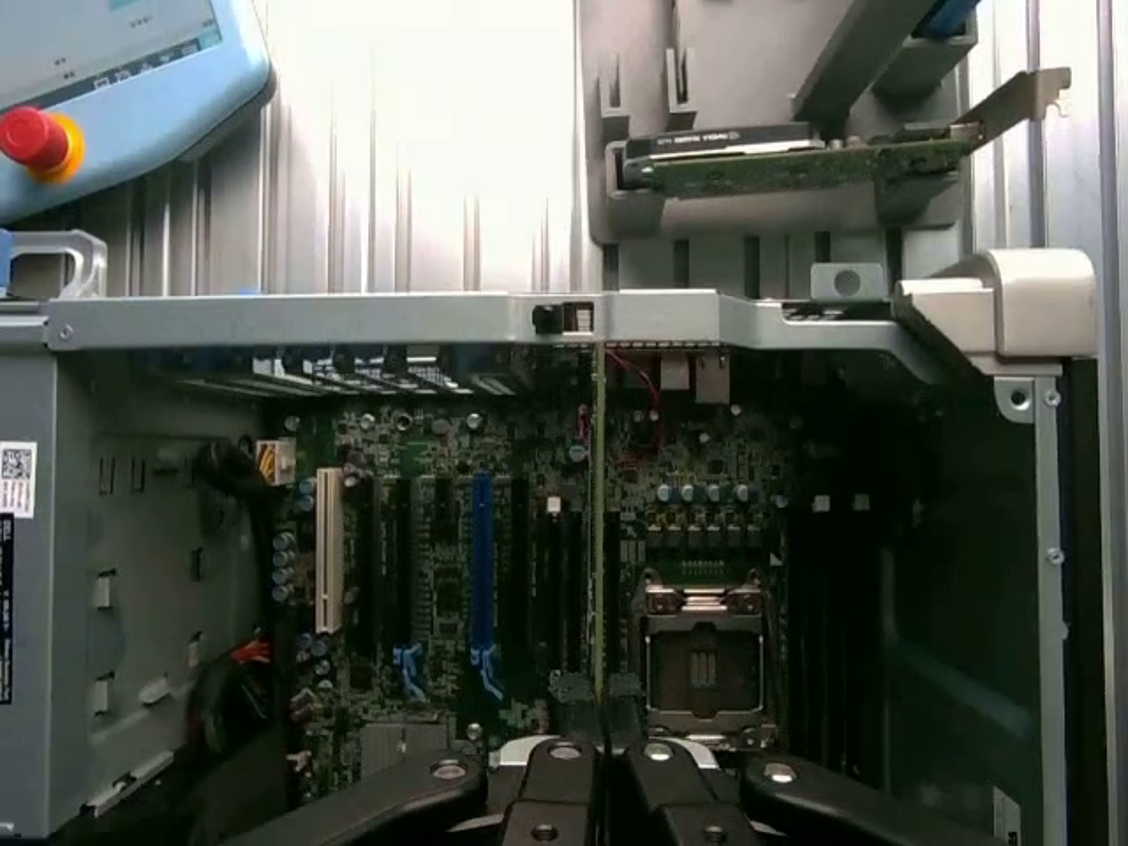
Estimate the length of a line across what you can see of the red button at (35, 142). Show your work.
True size ~ 2.9 cm
Edges: (35, 110), (35, 170)
Size in pixels = 170 - 110 = 60 px
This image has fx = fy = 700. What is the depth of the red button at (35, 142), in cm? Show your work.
Distance = focal length * true size / size in pixels = 700 * 2.9 / 60 = 33.8 cm
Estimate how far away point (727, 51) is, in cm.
38.7
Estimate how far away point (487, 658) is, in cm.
35.7
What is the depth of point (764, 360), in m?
0.360
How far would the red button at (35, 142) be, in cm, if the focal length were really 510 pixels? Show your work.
Distance = focal length * true size / size in pixels = 510 * 2.9 / 60 = 24.6 cm
